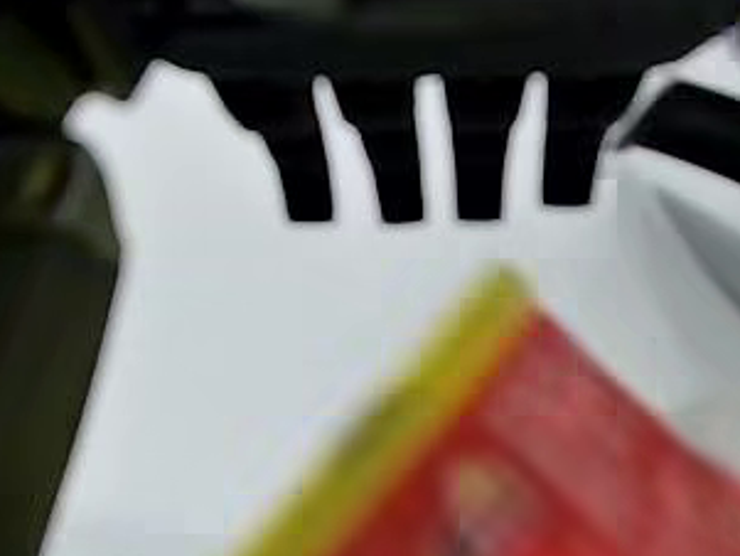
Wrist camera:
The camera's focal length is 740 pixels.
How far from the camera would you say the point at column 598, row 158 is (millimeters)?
113

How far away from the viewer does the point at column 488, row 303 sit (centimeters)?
10.4

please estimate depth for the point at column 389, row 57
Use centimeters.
6.9

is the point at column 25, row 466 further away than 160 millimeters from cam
no

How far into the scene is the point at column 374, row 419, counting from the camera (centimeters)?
9.5

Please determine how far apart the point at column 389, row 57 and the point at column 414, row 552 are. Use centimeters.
5.8

